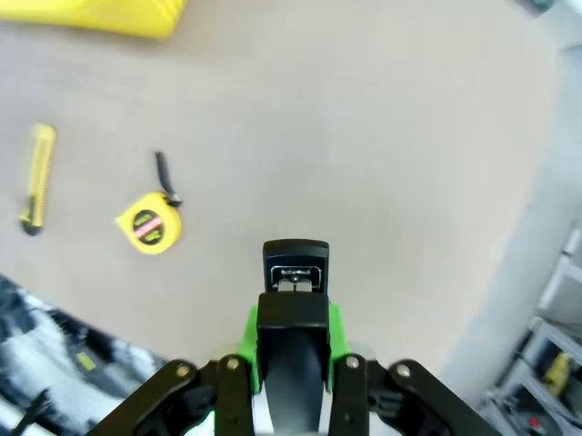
### How far from the camera would you say the knife at (37, 176) is?
[A] 18.8 cm
[B] 6.7 cm
[C] 31.7 cm
[D] 11.2 cm
[C] 31.7 cm

### Compute the depth of point (426, 254) in camera coordinates.
[A] 36.2 cm
[B] 56.1 cm
[A] 36.2 cm

### Does point (250, 274) appear deeper in the image than point (311, 311)?
[A] No
[B] Yes
[B] Yes

### Does point (321, 264) appear closer to the camera than point (225, 128) in this picture?
[A] Yes
[B] No
[A] Yes

### camera to point (535, 170) distance pls
[A] 33.9 cm
[B] 68.1 cm
[A] 33.9 cm

